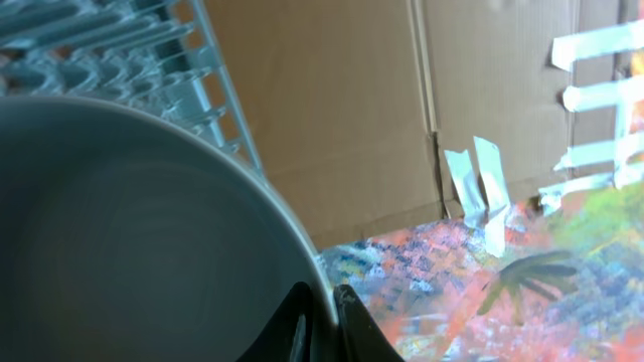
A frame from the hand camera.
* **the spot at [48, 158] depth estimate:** 4.5 inches.
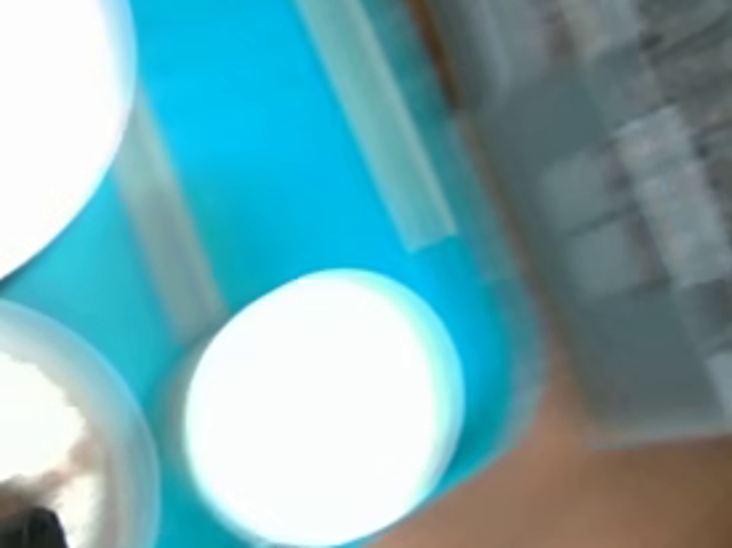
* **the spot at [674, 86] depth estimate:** 17.5 inches.
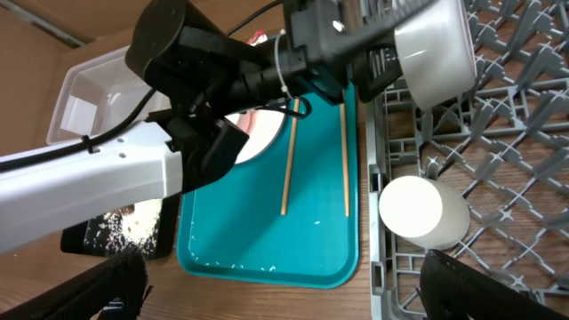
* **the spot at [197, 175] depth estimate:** 10.8 inches.
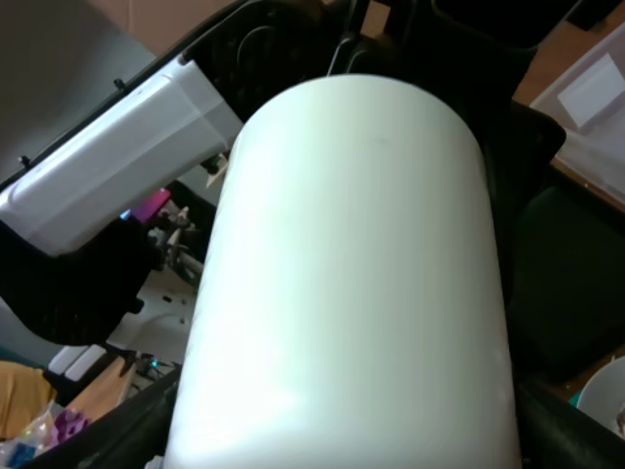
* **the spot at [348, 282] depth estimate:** 2.6 inches.
